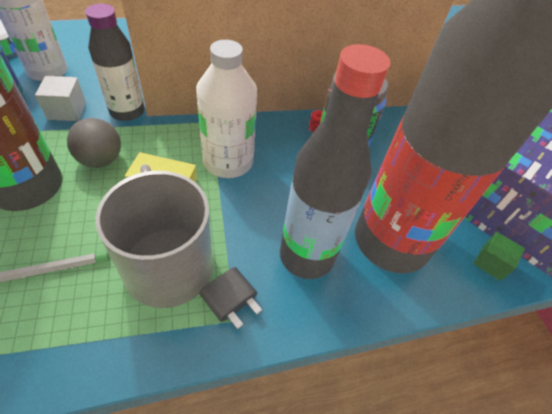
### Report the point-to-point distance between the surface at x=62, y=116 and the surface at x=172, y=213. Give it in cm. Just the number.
23.6

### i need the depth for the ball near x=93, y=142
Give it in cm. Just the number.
42.1

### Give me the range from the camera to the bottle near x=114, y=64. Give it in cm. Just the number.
45.0

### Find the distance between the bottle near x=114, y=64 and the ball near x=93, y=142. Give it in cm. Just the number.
10.1

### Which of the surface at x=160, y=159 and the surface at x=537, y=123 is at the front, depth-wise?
surface at x=537, y=123

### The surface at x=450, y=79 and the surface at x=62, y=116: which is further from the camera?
surface at x=62, y=116

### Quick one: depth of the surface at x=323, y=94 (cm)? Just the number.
54.5

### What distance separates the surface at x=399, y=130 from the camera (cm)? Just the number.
32.0

